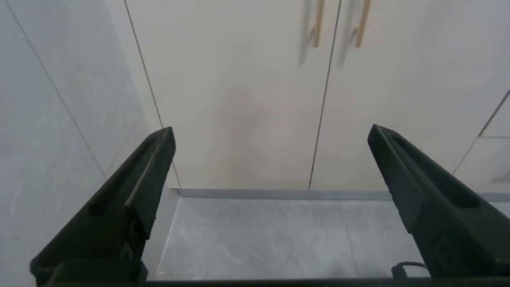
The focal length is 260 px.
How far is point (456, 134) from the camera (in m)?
0.694
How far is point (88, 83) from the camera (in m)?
0.421
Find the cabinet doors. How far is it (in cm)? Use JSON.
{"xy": [239, 88], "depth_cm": 59.3}
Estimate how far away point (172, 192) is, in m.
0.859
